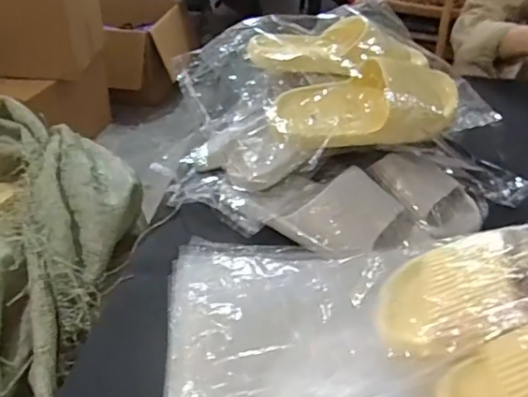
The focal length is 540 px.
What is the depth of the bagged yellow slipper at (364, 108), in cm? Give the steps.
Edge pixels: (273, 107), (458, 96)
True size parallel to the image plane ~ 22.9 cm
Apparent size = sqrt((458 - 273)**2 + (107 - 96)**2) = 185 px
Depth = focal length * true size / apparent size = 540 * 22.9 / 185 = 66.8 cm
